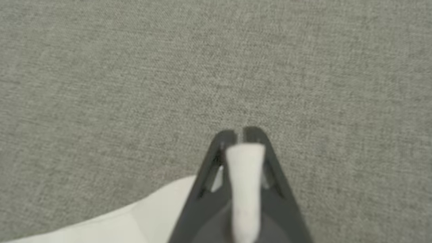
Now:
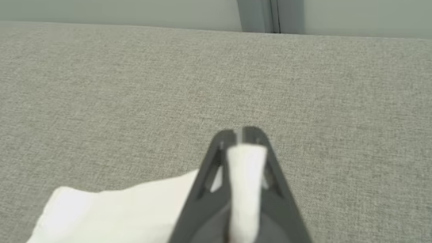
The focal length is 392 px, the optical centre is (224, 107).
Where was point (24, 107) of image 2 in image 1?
out of view
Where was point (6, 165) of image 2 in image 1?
out of view
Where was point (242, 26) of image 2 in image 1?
out of view
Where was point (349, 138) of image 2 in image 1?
out of view
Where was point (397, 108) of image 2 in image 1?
out of view
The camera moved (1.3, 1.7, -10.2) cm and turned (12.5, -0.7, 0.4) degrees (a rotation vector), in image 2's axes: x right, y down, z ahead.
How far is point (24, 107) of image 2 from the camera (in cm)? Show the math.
Match in image 1: out of view, so can't triangulate
Estimated depth: about 28.1 cm
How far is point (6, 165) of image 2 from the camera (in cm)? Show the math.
Match in image 1: out of view, so can't triangulate
Estimated depth: about 24.7 cm
